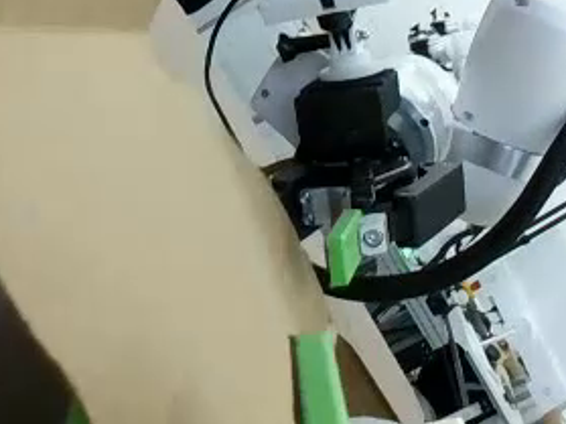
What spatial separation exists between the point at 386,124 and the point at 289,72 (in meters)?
0.09

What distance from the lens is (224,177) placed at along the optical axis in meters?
0.33

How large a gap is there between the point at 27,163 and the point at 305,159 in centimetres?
26.3

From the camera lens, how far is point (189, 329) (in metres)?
0.21

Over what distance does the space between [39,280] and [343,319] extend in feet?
1.94

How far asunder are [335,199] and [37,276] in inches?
10.40

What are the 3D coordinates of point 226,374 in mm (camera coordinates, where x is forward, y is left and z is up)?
(216, 16, -48)

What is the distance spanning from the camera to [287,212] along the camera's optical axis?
0.40 m

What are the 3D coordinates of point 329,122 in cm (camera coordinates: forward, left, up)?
(41.0, -2.6, 5.0)

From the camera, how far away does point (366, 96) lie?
400 mm

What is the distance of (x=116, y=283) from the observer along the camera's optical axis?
181mm

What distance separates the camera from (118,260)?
189mm

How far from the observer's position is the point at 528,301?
250.7cm

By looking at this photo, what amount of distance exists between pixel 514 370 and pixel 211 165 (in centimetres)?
236.7

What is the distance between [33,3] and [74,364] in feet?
0.42

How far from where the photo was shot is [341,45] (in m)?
0.43

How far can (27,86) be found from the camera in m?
0.20

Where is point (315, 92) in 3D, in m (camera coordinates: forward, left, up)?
(0.410, -0.019, 0.067)

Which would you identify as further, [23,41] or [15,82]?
[23,41]
